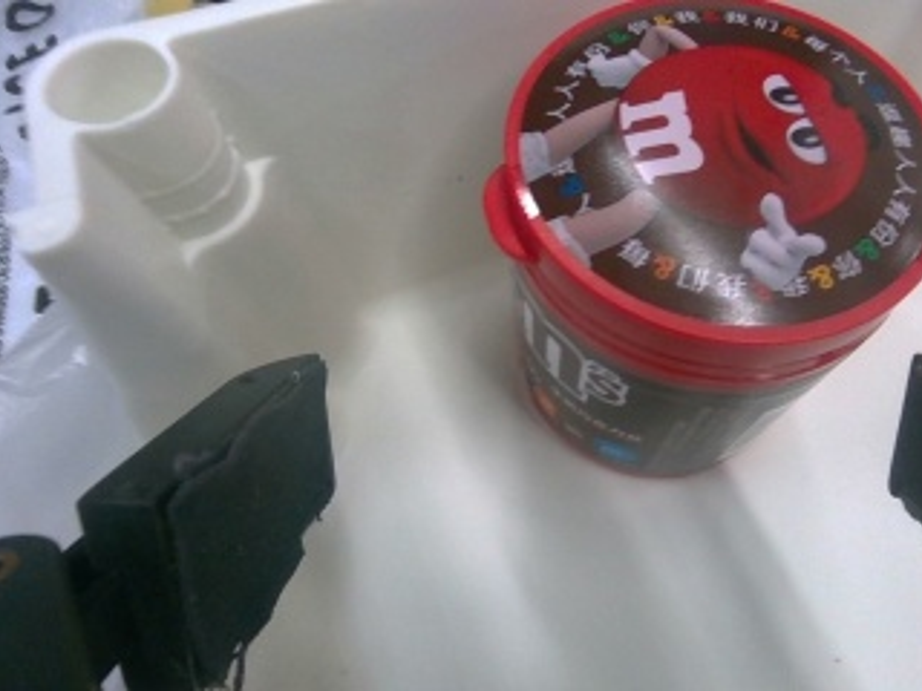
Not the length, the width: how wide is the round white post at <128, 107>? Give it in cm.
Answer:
Approx. 1.6 centimeters
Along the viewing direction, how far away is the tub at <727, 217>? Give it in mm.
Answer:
Approx. 81 millimeters
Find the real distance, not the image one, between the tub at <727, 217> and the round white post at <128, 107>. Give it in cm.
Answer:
Approx. 8.2 centimeters
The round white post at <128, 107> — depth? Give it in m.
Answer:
Approx. 0.084 meters
